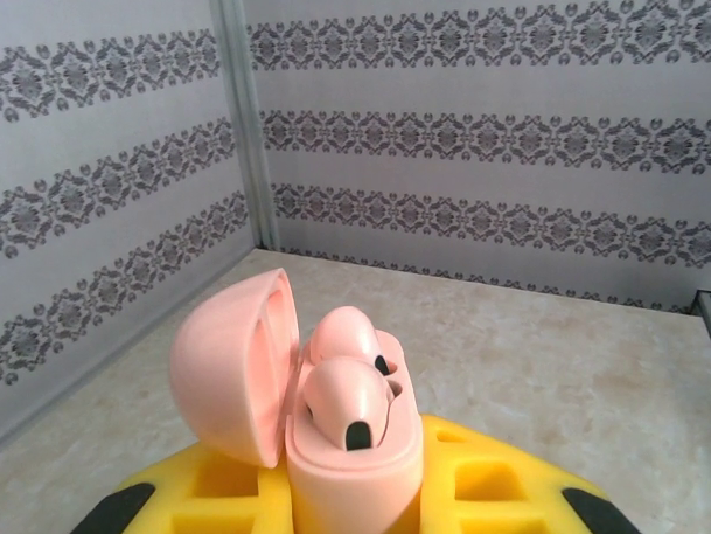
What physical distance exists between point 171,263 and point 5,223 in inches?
9.78

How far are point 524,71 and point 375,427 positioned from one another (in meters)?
0.65

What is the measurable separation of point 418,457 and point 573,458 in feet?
1.46

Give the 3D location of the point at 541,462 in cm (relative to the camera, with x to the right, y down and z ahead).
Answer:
(2.8, 2.9, 6.9)

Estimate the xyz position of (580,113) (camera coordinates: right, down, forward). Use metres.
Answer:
(0.298, -0.203, 0.606)

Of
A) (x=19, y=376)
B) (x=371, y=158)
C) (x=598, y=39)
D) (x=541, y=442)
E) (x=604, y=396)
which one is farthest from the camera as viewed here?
(x=371, y=158)

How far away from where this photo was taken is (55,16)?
1.673 feet

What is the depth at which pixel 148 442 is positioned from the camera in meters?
0.48

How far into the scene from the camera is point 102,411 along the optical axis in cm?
52.1

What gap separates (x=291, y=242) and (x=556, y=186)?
1.619 feet

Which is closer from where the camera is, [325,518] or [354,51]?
[325,518]

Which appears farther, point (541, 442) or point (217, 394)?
point (541, 442)

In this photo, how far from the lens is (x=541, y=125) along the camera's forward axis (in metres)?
0.63

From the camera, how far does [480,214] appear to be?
0.73 metres

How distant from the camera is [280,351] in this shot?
0.08 metres

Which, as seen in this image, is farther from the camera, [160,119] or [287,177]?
[287,177]

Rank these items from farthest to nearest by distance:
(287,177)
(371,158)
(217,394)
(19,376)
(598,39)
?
(287,177) > (371,158) > (598,39) > (19,376) > (217,394)

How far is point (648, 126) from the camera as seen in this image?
22.88 inches

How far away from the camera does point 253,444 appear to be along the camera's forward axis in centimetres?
6.1

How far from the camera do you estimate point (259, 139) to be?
2.708 feet

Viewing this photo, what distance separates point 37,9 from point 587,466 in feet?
2.39

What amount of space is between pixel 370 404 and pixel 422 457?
10 millimetres

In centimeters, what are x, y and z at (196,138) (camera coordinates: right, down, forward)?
(-25.4, -20.5, 73.3)
